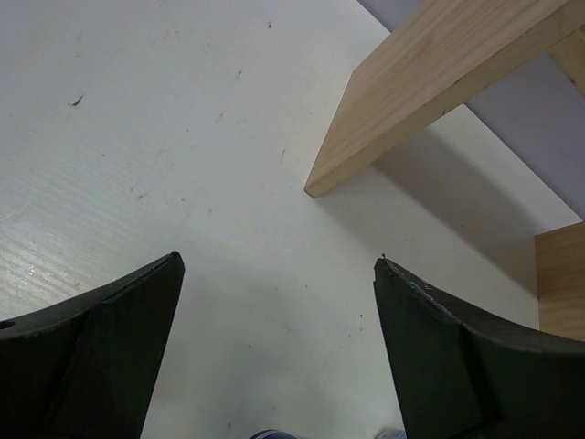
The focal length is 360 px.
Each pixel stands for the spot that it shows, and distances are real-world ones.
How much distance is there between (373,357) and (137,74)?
11.90 inches

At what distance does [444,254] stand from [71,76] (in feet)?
1.289

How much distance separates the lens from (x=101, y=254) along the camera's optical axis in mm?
223

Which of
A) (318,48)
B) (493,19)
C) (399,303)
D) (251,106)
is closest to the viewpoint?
(399,303)

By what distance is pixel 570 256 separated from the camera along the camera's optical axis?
48.2cm

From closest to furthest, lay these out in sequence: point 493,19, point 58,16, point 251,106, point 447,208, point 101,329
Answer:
point 101,329
point 493,19
point 58,16
point 251,106
point 447,208

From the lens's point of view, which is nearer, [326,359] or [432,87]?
[432,87]

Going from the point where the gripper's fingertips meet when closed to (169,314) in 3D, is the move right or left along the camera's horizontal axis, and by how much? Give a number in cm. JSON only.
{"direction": "left", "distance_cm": 4.0}

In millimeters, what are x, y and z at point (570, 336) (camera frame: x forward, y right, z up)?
(434, 343, -140)

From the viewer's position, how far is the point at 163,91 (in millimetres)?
285

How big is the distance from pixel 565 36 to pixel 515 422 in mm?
188

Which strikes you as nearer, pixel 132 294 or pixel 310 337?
pixel 132 294

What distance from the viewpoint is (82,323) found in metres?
0.081

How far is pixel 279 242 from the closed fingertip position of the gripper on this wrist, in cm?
14.6

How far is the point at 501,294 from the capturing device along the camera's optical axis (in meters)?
0.444

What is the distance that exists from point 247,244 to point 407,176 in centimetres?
23.0

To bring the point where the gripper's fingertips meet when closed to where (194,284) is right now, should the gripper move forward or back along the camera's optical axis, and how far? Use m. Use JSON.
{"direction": "forward", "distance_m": 0.098}

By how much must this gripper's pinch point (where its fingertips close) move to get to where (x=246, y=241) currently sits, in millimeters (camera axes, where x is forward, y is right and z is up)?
(131, -29, 2)

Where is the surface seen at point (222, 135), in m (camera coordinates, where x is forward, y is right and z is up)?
(0.301, -0.058, 0.072)

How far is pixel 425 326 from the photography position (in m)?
0.093

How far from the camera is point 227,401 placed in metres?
0.234

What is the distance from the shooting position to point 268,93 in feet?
1.130

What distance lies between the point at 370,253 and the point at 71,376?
11.70 inches

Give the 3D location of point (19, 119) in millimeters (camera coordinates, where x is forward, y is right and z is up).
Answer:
(224, -172, 65)

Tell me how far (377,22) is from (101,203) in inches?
17.80

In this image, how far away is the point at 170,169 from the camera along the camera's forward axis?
267mm

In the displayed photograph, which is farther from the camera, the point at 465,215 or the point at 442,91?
the point at 465,215
